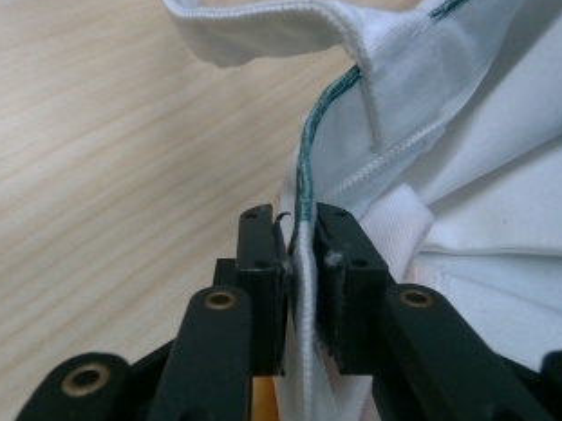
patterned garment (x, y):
not in frame
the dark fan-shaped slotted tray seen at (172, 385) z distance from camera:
not visible
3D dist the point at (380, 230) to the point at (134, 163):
3.8 inches
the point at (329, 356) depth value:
3.3 inches
